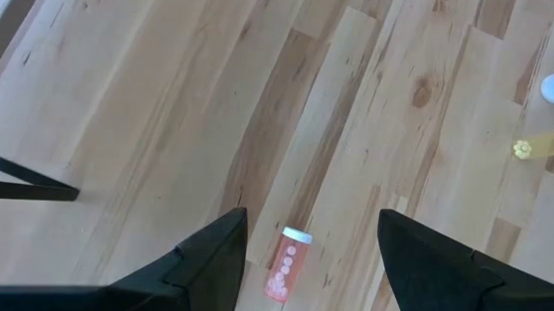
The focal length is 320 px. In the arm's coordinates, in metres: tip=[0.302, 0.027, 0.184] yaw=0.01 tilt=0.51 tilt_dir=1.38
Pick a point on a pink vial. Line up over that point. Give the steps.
Pink vial: pixel (295, 240)
Going straight down, the gripper lands at: (278, 220)
Error right in the image ≈ 0.016 m
Error up in the image ≈ -0.019 m
Image right, in the arm's axes = (cos(yaw), sin(yaw)) = (cos(0.01), sin(0.01)) = (1.000, 0.010)
Image up, in the arm's axes = (-sin(yaw), cos(yaw)) = (-0.010, 1.000)
Move = error right × image right + error up × image up = 0.016 × (1.000, 0.010) + (-0.019) × (-0.010, 1.000) = (0.016, -0.019) m
New position = tip + move = (0.302, 0.027) + (0.016, -0.019) = (0.318, 0.008) m
Length of the move = √(0.016² + (-0.019)²) = 0.025 m
Lined up to begin with (within 0.02 m)? 0.025 ≥ 0.02, so no
